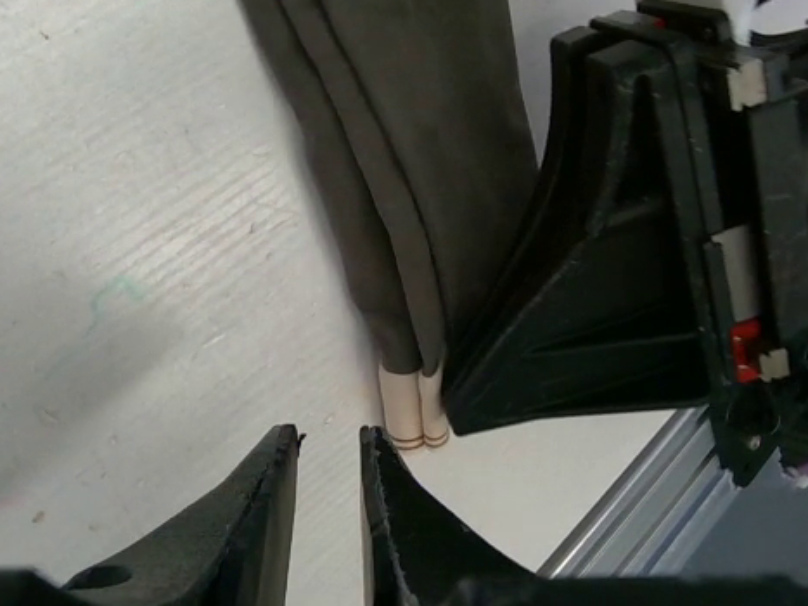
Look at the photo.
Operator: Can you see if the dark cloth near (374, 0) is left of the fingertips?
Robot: no
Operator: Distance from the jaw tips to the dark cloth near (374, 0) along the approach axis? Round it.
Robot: 11 cm
